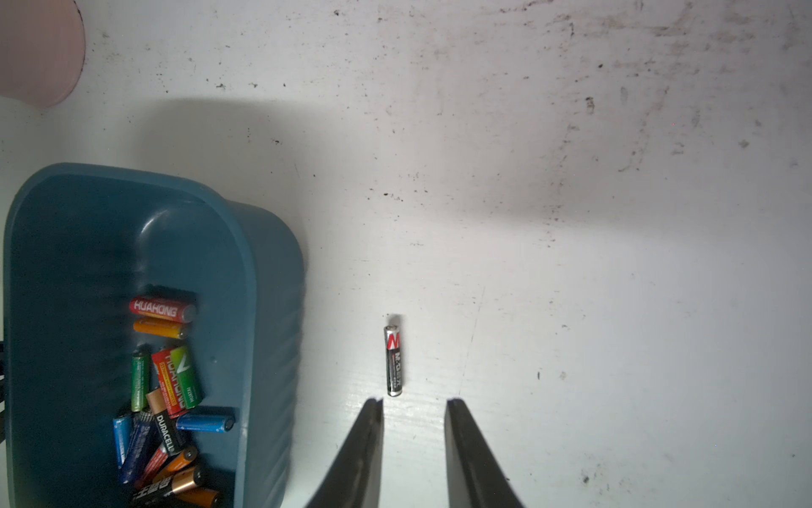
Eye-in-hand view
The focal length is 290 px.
Input: What is the box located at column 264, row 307's position relative to the fingertips, in the tool frame?
Output: Along the gripper's own axes, the box is offset from the fingertips by 72 mm left, 2 mm up and 53 mm forward.
Input: Is the black battery beyond where the jaws end up after a 200 mm advance along their pointing direction?
Output: No.
Input: How far left/right must the TCP travel to sit in line with the black battery?
Output: To line the gripper up with the black battery, it needs to move 8 mm left.
